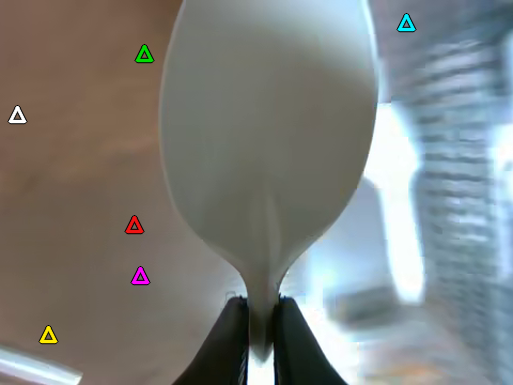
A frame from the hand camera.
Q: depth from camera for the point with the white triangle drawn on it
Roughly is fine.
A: The point with the white triangle drawn on it sits about 261 mm away.
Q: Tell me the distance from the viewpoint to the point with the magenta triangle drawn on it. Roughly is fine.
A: I'd estimate 285 mm.
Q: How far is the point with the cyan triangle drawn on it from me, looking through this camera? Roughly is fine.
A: 259 mm.
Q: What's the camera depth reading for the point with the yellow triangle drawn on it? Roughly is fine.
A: 290 mm or so.
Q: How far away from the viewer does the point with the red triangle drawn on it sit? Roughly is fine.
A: The depth is 278 mm.
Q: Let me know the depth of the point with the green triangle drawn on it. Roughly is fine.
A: 258 mm from the camera.
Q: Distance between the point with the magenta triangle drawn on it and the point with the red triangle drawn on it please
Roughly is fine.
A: Around 43 mm.
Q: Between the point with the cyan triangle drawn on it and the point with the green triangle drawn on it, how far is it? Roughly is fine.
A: Best guess: 198 mm.
